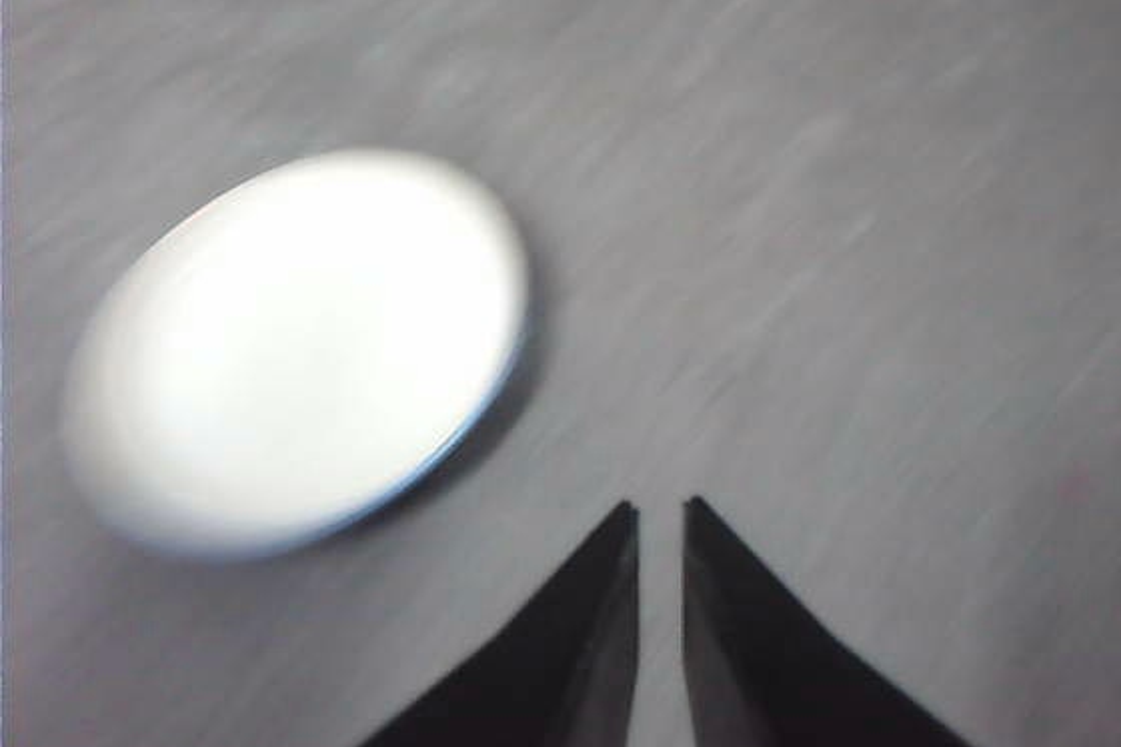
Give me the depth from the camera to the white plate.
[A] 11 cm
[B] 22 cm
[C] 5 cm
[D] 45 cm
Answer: D
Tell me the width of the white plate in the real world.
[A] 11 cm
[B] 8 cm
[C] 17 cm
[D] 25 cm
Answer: D
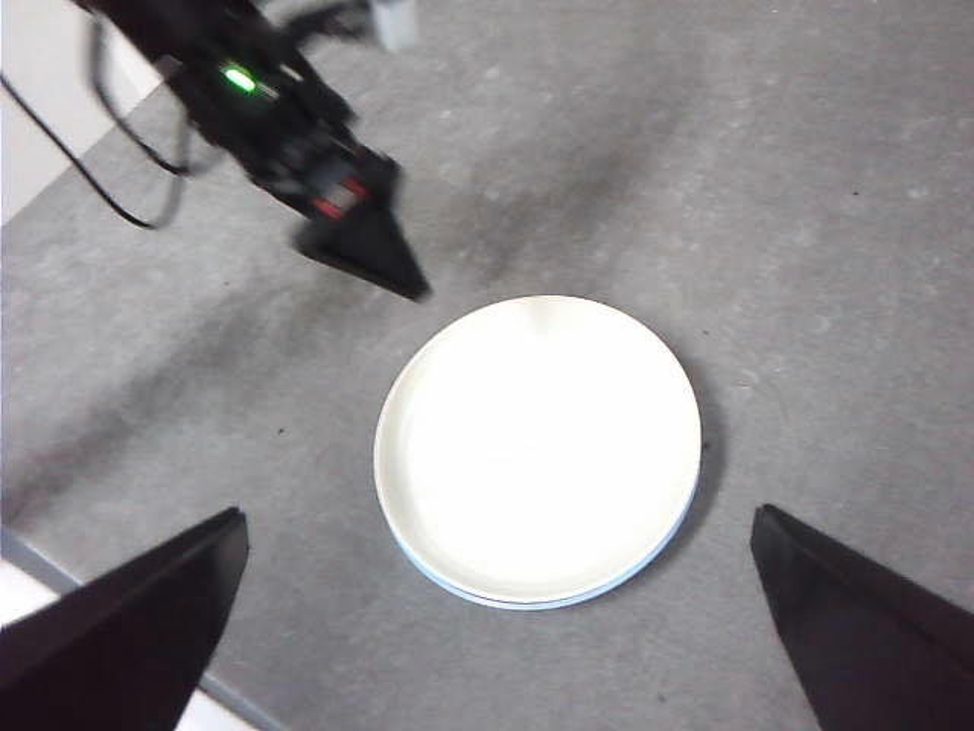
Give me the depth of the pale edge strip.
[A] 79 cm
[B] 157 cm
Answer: A
